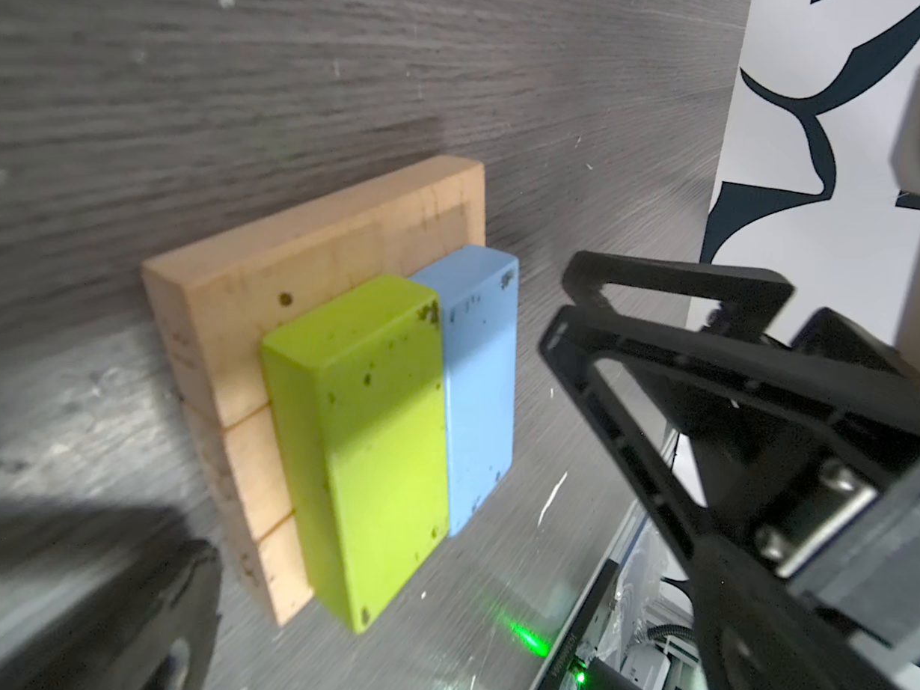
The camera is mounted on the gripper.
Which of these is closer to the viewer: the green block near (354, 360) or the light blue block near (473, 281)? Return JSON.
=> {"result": "green block"}
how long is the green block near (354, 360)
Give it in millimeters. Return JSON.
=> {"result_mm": 62}
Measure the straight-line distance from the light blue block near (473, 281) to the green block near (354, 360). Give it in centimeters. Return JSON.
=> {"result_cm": 3.4}
